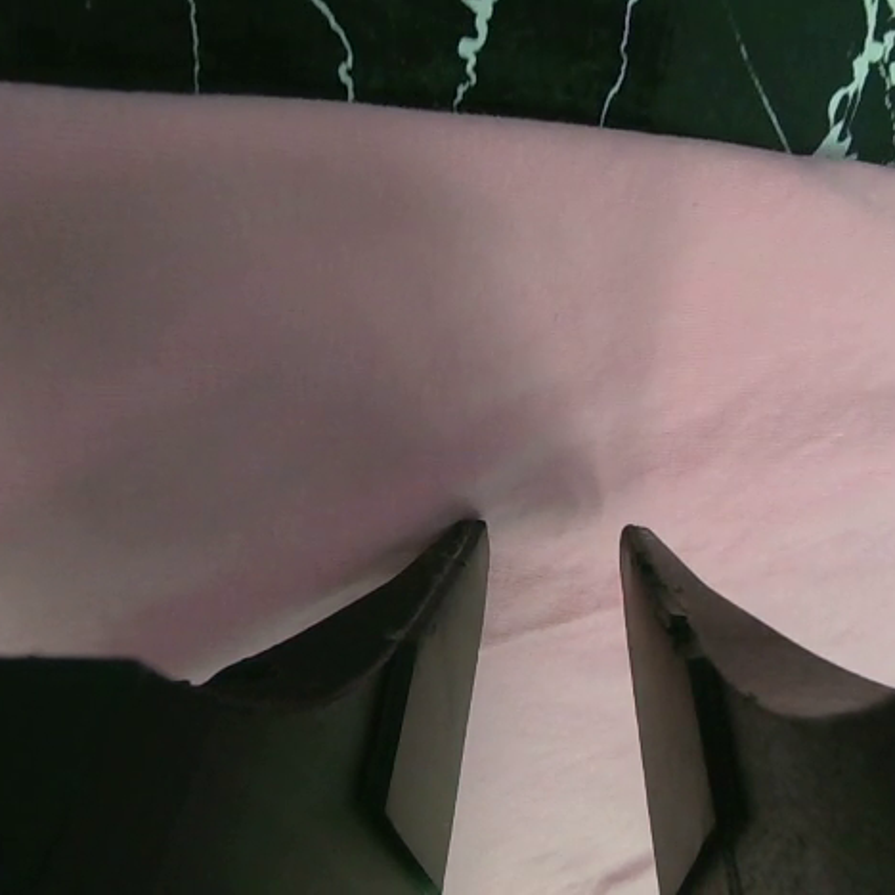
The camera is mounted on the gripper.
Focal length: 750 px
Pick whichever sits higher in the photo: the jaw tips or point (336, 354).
point (336, 354)
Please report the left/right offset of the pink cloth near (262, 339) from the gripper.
left 1.7 inches
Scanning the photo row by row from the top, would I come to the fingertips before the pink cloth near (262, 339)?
no
